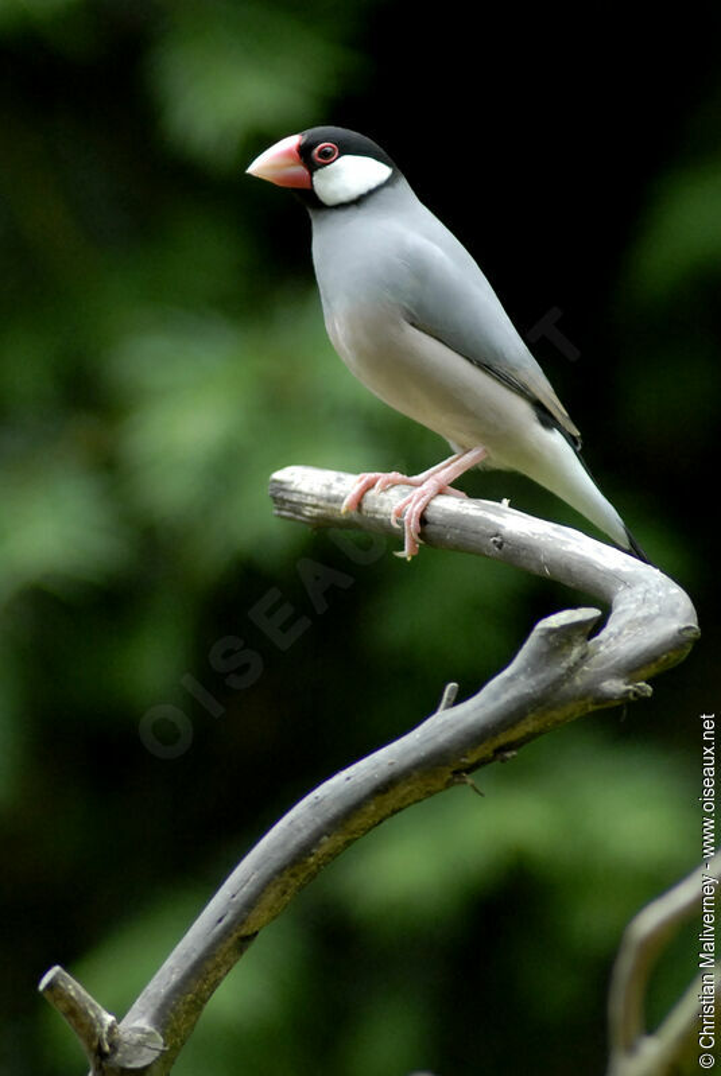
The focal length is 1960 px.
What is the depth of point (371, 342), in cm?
54.1
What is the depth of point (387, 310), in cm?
54.0
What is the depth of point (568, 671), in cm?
39.5
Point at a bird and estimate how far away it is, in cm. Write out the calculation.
Location: (429, 331)
Edge pixels: (299, 133), (639, 558)
Size in the image = sqrt((639 - 299)^2 + (558 - 133)^2) = 544 px
Actual size ≈ 15.3 cm
Depth = focal length * actual size / size in the image = 1960 * 15.3 / 544 = 55.1 cm
